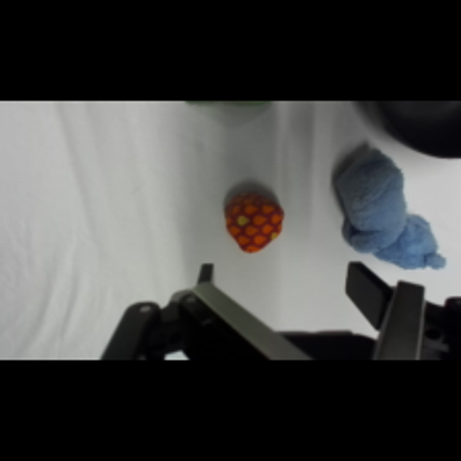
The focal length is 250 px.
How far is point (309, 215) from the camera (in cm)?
32.2
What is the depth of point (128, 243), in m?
0.332
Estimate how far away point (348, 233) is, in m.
0.317
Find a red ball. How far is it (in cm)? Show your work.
Location: (254, 223)
Edges: (231, 198), (272, 239)
Size in pixels = √((272 − 231)² + (239 − 198)²) = 58 px
Actual size ≈ 6.9 cm
Depth = focal length × actual size ÷ size in pixels = 250 × 6.9 ÷ 58 = 29.7 cm
